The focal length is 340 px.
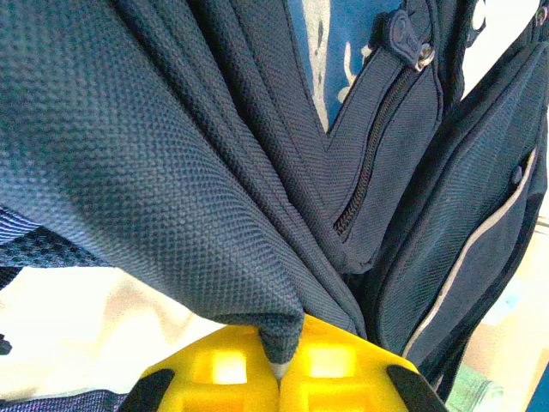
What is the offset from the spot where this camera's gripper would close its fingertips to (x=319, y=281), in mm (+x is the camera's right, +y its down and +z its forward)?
(13, -10, 16)

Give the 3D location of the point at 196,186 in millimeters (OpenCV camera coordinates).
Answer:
(-14, -3, 60)

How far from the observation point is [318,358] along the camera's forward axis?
7.2 cm

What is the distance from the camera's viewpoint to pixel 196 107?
0.241ft

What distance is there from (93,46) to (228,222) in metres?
0.035

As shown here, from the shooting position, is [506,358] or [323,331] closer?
[323,331]

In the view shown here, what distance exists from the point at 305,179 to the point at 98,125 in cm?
6.9

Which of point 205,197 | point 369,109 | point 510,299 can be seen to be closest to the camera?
point 205,197

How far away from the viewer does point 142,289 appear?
0.171 metres

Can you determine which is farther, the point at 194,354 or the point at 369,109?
the point at 369,109

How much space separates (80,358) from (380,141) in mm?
172

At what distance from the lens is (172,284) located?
6.3cm

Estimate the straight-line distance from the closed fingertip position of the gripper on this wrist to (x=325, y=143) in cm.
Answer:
6.7

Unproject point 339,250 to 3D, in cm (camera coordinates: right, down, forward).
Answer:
(2.5, 1.7, 13.0)

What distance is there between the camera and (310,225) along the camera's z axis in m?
0.114

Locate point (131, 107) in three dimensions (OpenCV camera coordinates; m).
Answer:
(-0.023, -0.016, 0.053)

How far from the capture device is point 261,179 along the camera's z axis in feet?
0.293

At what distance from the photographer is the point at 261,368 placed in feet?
0.208

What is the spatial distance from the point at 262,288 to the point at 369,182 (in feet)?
0.306

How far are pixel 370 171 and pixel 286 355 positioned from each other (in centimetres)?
9.7

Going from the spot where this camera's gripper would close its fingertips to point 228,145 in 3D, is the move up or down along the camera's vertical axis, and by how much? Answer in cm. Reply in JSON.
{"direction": "up", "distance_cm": 4.9}

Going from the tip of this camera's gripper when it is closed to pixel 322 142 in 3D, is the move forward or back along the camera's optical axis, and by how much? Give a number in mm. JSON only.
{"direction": "forward", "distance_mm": 28}

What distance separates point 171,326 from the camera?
0.190 meters

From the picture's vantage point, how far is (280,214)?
0.310ft

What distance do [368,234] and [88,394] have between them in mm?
158

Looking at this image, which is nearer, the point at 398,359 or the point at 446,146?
the point at 398,359

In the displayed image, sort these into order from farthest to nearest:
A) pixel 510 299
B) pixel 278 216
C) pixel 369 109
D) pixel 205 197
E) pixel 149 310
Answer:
pixel 510 299
pixel 149 310
pixel 369 109
pixel 278 216
pixel 205 197
